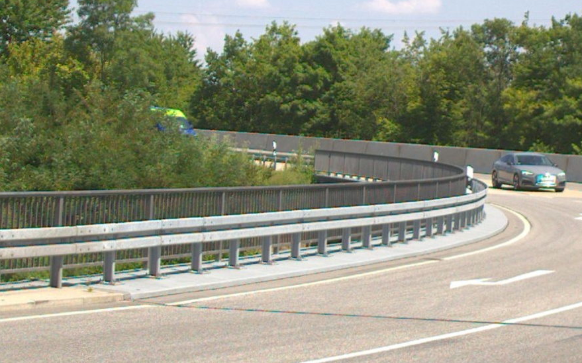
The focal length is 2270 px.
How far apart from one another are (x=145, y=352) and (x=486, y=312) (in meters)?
6.71

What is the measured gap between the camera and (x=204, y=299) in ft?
83.1

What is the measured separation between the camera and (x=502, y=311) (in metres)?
24.8

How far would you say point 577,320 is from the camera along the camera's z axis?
2401 centimetres

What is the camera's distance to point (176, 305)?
953 inches

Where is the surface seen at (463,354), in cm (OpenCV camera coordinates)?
(148, 148, 1949)

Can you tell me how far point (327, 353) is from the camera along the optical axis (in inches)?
759

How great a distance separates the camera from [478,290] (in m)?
28.3

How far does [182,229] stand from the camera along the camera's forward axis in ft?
88.8

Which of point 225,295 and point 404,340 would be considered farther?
point 225,295

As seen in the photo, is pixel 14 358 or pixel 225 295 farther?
pixel 225 295

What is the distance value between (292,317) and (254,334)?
91.3 inches

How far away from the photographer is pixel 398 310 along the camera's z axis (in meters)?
24.6

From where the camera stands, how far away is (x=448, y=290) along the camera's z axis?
28342mm

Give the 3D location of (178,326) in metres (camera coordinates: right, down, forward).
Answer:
(-1.07, 1.36, 21.45)

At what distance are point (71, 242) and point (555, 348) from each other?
6290mm

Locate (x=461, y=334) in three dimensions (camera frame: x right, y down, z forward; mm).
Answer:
(1629, 1455, 21692)

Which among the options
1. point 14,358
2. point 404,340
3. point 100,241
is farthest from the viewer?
point 100,241

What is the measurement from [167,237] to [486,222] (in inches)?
808

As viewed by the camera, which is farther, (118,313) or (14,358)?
(118,313)

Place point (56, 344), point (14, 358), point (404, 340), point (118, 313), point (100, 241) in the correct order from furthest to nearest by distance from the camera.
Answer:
point (100, 241)
point (118, 313)
point (404, 340)
point (56, 344)
point (14, 358)

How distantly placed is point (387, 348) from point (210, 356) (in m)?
1.94

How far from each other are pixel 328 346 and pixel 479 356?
1391 mm
